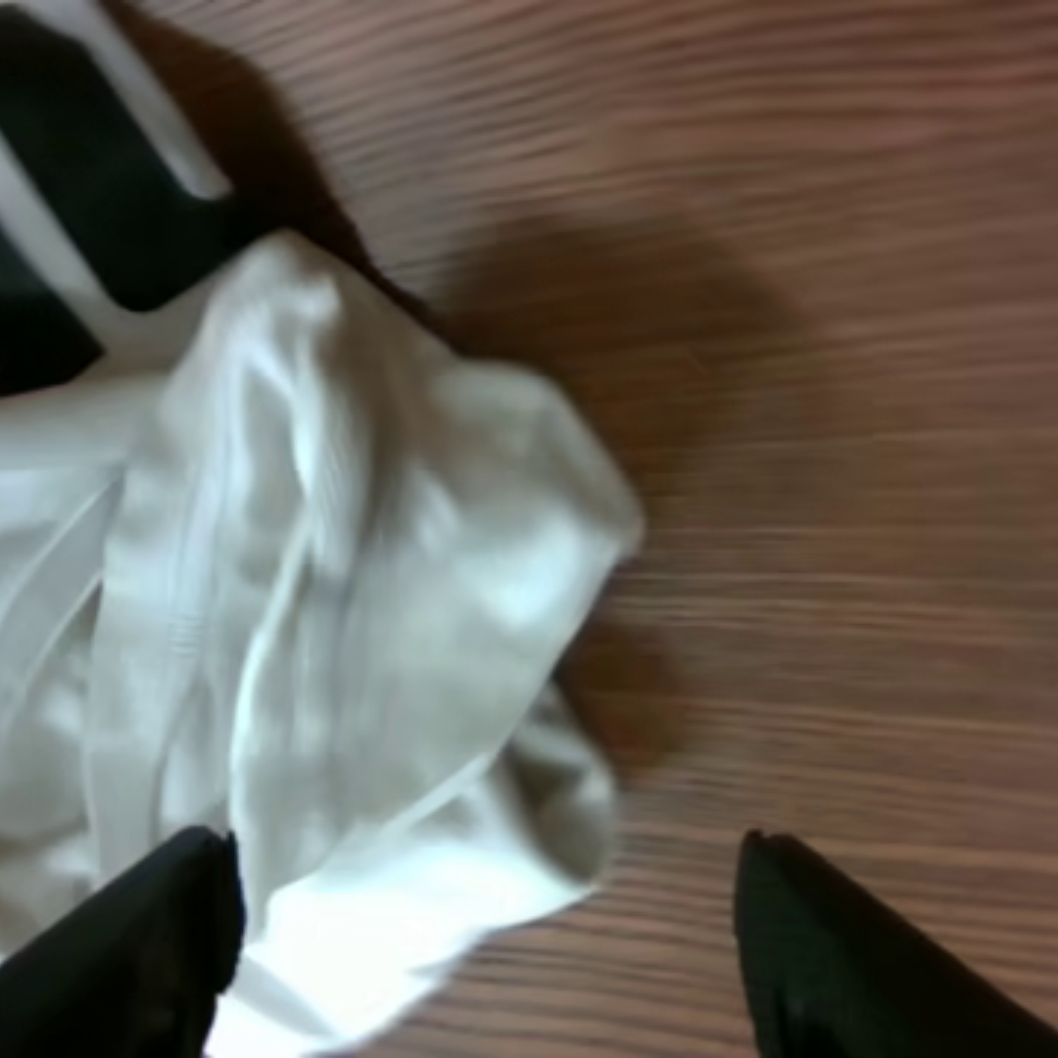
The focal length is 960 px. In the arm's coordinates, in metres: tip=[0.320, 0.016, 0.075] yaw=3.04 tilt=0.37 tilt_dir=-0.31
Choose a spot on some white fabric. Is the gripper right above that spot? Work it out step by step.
White fabric: pixel (192, 598)
Going straight down, the gripper lands at: (665, 564)
Offset right in the image ≈ -0.074 m
Offset up in the image ≈ -0.003 m
Image right, in the arm's axes = (cos(yaw), sin(yaw)) = (cos(3.04), sin(3.04)) = (-0.995, 0.101)
Image up, in the arm's axes = (-sin(yaw), cos(yaw)) = (-0.101, -0.995)
Move = offset right × image right + offset up × image up = -0.074 × (-0.995, 0.101) + (-0.003) × (-0.101, -0.995) = (0.074, -0.004) m
Target = tip + move = (0.320, 0.016) + (0.074, -0.004) = (0.394, 0.012) m
Distance to move = √(0.074² + (-0.004)²) = 0.074 m
Lined up (within 0.02 m)? 0.074 ≥ 0.02, so no
